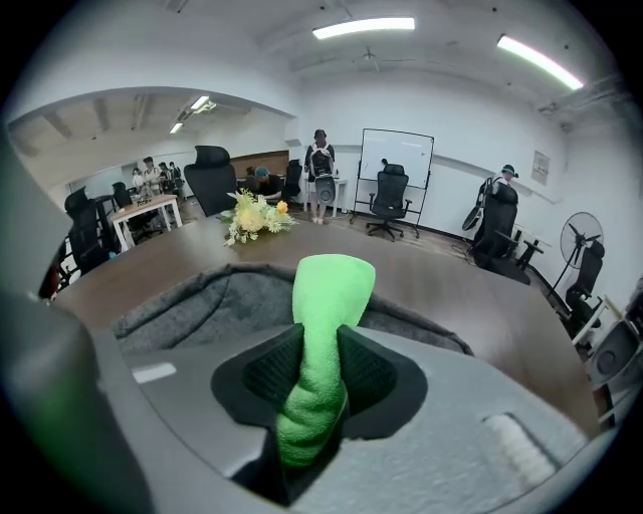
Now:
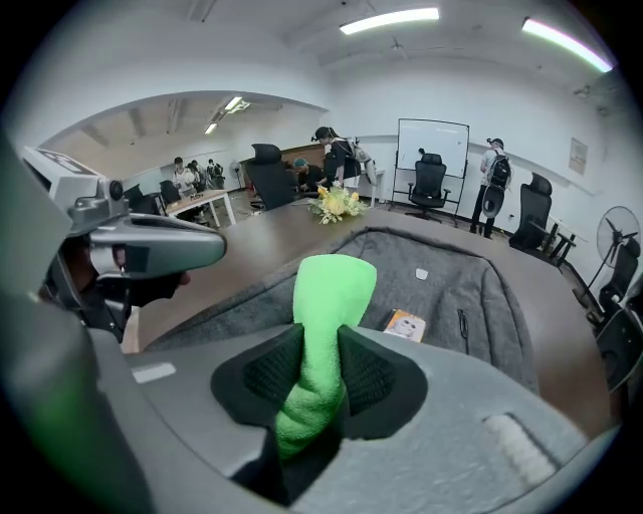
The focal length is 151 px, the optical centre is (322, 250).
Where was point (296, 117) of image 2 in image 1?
[263, 122]
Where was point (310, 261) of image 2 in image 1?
moved
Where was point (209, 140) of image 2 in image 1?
[174, 140]
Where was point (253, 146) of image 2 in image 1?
[196, 147]
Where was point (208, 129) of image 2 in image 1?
[173, 128]
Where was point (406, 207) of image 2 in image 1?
[368, 217]
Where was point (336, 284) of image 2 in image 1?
moved
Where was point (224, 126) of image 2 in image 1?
[191, 127]
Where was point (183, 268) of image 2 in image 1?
moved
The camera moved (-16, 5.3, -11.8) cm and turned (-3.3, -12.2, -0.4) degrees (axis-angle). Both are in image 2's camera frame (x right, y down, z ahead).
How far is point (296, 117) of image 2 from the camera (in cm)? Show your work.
Match in image 1: (263, 122)
Lens distortion: too large to triangulate
Depth by eye ≈ 328.7 cm
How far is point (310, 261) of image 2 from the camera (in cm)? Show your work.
Match in image 1: it moved, so can't triangulate
Depth by eye ≈ 12.2 cm
